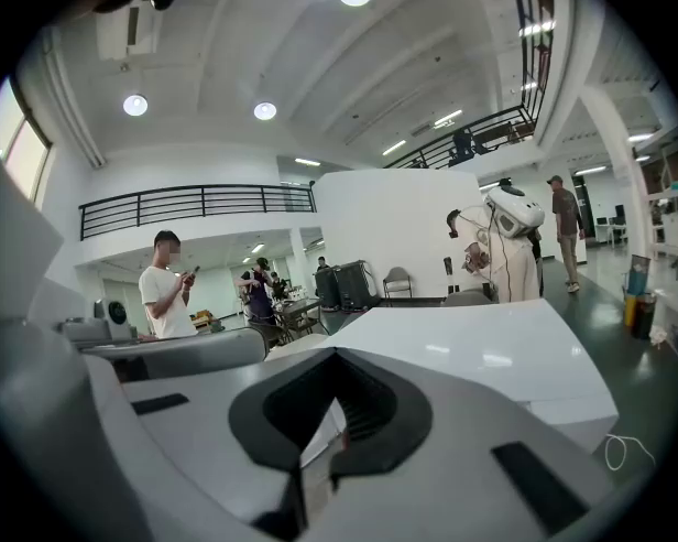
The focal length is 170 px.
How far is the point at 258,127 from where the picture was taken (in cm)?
345.8

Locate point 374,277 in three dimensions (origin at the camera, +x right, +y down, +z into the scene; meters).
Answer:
(0.773, 0.131, 3.549)

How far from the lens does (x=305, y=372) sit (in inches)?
3.01

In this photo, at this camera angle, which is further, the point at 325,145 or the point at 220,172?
the point at 325,145

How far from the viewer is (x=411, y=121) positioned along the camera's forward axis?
3948mm

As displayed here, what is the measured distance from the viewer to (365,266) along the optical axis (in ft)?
11.97

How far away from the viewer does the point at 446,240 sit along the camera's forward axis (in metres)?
2.49

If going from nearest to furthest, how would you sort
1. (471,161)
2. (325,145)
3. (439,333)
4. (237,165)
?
1. (439,333)
2. (471,161)
3. (237,165)
4. (325,145)

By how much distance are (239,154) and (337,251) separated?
11.903ft

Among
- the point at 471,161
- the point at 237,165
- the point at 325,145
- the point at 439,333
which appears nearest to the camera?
the point at 439,333

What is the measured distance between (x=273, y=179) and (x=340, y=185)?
1874mm

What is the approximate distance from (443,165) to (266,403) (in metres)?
4.82

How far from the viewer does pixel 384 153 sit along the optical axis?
5.55 metres

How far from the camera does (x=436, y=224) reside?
2.54 m

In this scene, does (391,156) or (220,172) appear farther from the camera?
(391,156)

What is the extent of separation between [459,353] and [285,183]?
5192mm

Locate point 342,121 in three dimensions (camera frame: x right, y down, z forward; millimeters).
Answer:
(109, -4527, 4050)

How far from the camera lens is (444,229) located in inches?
97.56

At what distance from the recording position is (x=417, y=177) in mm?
2543

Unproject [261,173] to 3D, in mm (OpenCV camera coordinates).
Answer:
(-2038, -2553, 3780)

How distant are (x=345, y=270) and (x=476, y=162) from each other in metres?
3.71

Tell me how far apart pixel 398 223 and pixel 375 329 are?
3012mm
